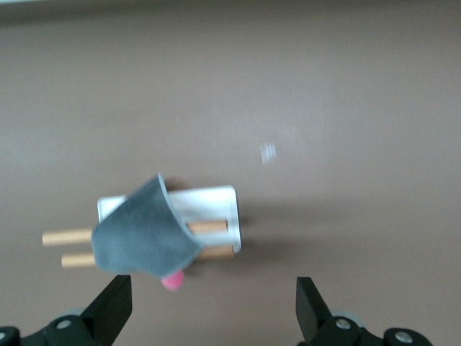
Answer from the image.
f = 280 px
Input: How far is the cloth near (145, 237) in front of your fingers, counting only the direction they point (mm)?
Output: Roughly 172 millimetres.
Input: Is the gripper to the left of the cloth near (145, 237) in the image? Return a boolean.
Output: false
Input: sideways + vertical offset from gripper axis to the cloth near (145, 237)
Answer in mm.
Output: 96 millimetres to the left, then 27 millimetres down.
